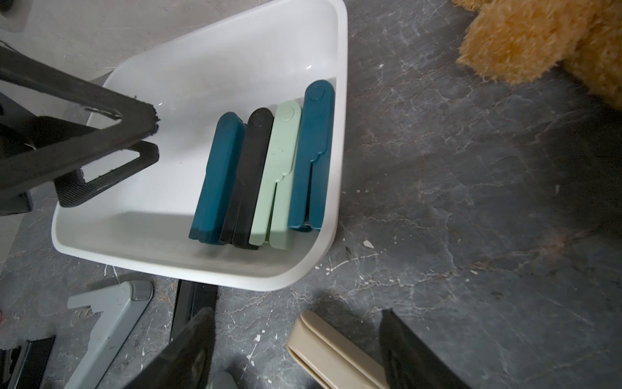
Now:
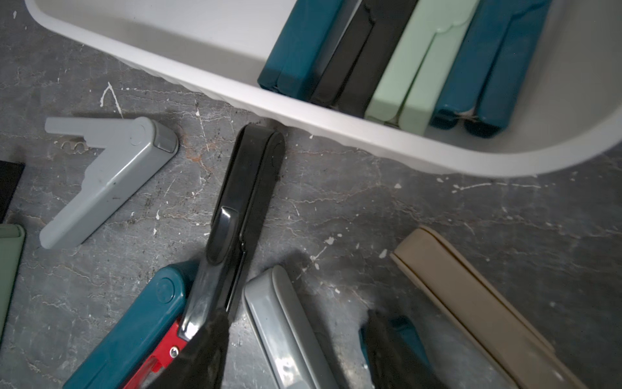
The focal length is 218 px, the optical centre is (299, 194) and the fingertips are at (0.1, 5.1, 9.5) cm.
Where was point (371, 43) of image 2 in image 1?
[245, 198]
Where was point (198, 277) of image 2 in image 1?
out of view
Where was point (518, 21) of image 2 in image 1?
[315, 164]
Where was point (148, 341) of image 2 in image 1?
out of view
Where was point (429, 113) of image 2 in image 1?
[285, 232]
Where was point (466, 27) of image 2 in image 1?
[292, 174]
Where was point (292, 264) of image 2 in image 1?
[235, 366]
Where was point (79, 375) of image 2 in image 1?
out of view
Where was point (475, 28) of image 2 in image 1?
[296, 174]
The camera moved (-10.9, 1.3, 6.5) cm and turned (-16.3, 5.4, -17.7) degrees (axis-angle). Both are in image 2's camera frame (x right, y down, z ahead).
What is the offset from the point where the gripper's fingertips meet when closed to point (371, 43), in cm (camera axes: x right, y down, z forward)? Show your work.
Match in image 1: (245, 198)
Lens distortion: small
With the camera's turn undone = (245, 198) rotated by (16.3, -5.4, 17.7) degrees = (231, 113)
Disparity in x = 231 - 371 = -140 px
Pixels from centre = 231 - 299 = -68 px
Depth = (focal length × move right - pixels from centre × move ahead) / disparity = (218 × (-10.9) - (-68) × 6.5) / (-140) = (-2376.2 - (-442)) / (-140) = -1934.2 / (-140) = 13.8 cm
Right of the camera ≈ 4.6 cm
Down from the camera ≈ -8.9 cm
From the fingertips = (right, down, depth) - fingertips = (4.6, -8.9, 13.8) - (0.1, 5.1, 9.5) = (4.5, -14.0, 4.3) cm
Would closing now pinch that exact spot? no
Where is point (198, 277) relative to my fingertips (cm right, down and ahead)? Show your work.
Match in image 1: out of view, so can't triangulate
Estimated depth ≈ 14.2 cm
Right of the camera ≈ -6.6 cm
Down from the camera ≈ 5.0 cm
From the fingertips = (right, down, depth) - fingertips = (-6.6, 5.0, 14.2) - (0.1, 5.1, 9.5) = (-6.7, -0.1, 4.7) cm
Would closing now pinch that exact spot? no
